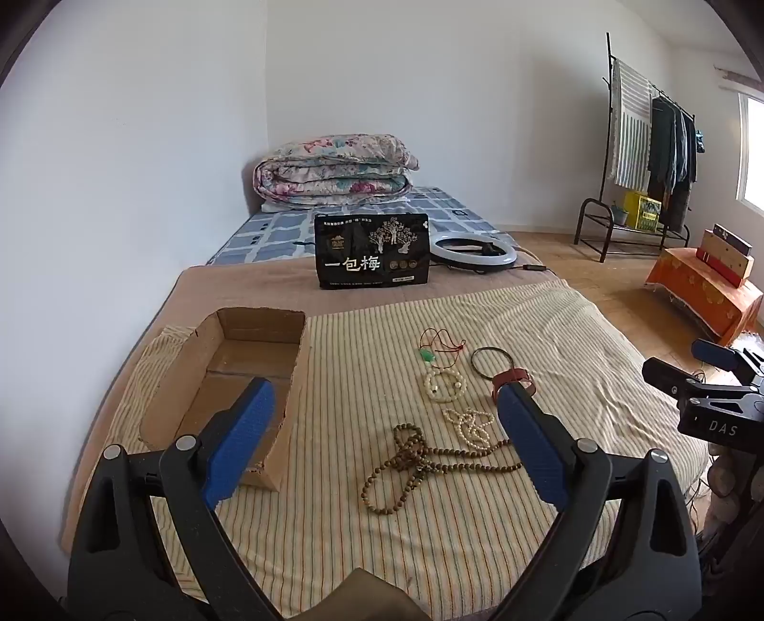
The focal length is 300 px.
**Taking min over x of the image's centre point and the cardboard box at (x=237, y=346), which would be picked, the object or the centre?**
the object

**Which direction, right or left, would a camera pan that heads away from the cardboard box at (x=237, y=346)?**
right

